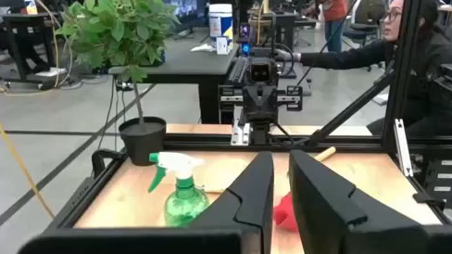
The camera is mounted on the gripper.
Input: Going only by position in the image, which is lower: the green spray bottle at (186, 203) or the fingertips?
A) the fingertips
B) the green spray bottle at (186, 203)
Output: B
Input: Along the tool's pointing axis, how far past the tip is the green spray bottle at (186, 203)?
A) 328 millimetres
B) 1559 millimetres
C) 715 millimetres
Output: A
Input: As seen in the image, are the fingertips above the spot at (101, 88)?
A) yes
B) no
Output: B
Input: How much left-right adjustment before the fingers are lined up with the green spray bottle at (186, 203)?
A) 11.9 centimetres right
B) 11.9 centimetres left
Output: B
